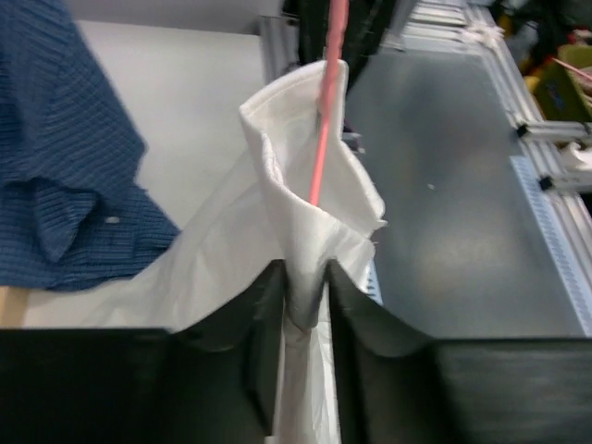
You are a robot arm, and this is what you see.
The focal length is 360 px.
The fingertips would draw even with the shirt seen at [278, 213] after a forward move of 1.0 cm.
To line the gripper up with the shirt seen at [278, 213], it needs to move 0.9 cm to the left.
